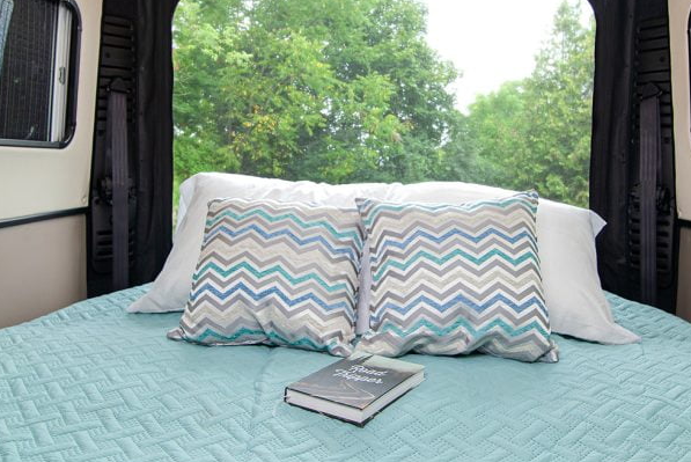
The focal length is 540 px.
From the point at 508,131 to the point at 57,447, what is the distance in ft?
7.40

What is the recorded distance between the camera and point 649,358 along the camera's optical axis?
1390 mm

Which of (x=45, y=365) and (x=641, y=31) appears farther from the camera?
(x=641, y=31)

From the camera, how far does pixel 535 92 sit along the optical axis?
2.58 meters

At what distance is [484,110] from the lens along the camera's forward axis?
261 cm

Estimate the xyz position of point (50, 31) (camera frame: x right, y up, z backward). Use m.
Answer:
(-1.23, 0.84, -2.31)

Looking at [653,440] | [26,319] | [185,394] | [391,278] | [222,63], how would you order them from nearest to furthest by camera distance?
[653,440], [185,394], [391,278], [26,319], [222,63]

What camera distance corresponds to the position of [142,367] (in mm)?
1361

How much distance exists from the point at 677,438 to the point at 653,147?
5.42ft

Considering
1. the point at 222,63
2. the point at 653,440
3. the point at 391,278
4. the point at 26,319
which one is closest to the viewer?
the point at 653,440

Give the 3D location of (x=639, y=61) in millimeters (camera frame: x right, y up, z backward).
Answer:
(1339, 768, -2308)

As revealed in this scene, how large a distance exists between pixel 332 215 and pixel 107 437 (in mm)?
863

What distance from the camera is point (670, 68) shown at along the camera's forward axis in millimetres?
2201

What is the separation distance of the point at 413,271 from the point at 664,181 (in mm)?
1476

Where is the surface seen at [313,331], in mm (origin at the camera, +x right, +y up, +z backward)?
(-82, -269, -1479)

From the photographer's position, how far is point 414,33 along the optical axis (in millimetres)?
2619

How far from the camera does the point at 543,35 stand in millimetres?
2530

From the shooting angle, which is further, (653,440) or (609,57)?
(609,57)

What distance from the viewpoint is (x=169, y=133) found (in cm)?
262

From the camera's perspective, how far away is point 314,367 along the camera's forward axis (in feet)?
4.53

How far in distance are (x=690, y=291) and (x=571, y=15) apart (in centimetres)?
138

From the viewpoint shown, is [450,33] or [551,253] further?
[450,33]

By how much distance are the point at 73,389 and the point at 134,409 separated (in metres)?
0.19
